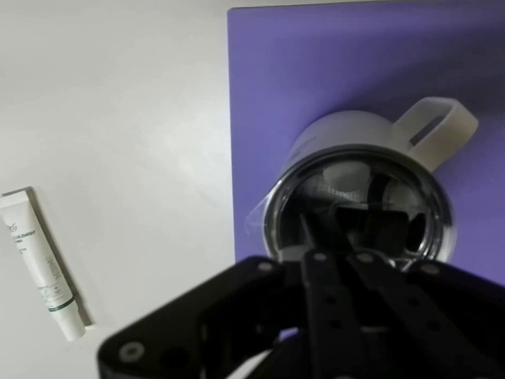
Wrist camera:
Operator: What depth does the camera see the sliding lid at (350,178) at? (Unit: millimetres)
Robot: ~181 mm
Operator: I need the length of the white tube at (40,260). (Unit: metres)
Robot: ~0.141 m
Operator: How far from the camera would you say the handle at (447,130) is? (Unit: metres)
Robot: ~0.173 m
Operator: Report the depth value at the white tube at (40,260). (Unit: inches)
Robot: ~13.5 in
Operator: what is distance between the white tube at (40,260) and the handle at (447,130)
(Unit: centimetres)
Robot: ~32.7 cm
